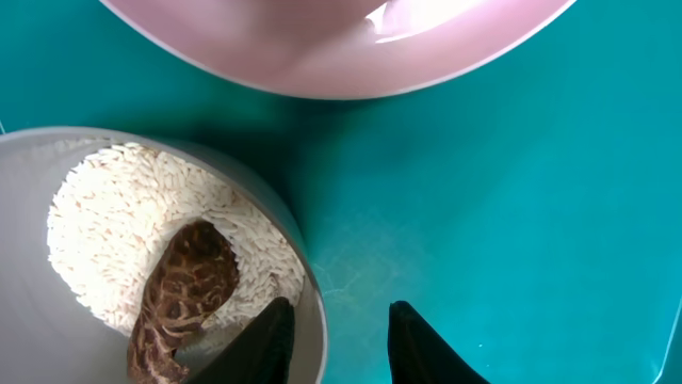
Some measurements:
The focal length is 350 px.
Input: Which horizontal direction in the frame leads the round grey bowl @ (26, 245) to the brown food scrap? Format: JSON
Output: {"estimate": "right"}
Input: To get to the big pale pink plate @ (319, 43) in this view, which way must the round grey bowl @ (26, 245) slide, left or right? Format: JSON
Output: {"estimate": "right"}
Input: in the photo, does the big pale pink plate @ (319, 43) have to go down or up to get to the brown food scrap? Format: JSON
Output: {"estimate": "down"}
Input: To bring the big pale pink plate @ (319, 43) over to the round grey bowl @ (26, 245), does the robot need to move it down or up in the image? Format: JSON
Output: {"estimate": "down"}
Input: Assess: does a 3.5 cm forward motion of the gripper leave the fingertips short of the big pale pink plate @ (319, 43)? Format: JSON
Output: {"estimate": true}
